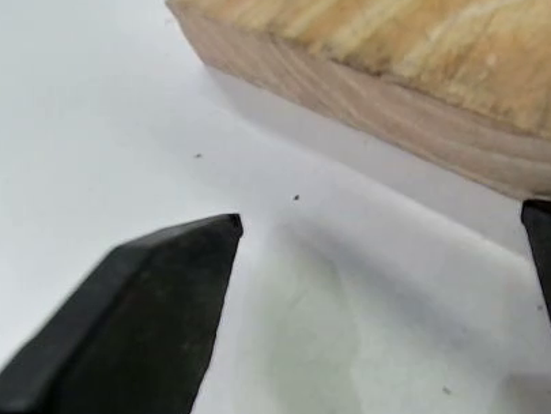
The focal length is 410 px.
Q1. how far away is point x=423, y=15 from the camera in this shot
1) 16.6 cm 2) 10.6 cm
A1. 2

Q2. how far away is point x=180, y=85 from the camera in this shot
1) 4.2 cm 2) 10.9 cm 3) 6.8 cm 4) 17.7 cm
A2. 4

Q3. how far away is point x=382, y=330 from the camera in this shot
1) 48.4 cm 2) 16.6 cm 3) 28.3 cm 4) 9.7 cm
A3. 4

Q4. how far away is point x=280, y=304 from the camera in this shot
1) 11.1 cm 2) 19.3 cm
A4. 1

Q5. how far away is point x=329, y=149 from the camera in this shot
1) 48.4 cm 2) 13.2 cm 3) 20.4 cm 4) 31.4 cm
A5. 2

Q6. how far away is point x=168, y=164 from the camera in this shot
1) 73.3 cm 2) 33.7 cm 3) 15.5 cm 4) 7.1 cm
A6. 3

